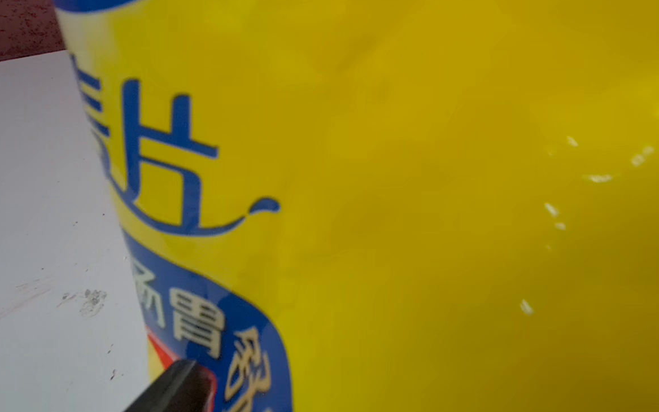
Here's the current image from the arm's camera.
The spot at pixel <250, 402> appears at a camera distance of 11 centimetres.
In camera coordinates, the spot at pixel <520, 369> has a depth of 18 centimetres.
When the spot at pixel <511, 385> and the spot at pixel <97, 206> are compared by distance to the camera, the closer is the spot at pixel <511, 385>.
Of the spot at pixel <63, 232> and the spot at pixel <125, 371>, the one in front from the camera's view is the spot at pixel <125, 371>.
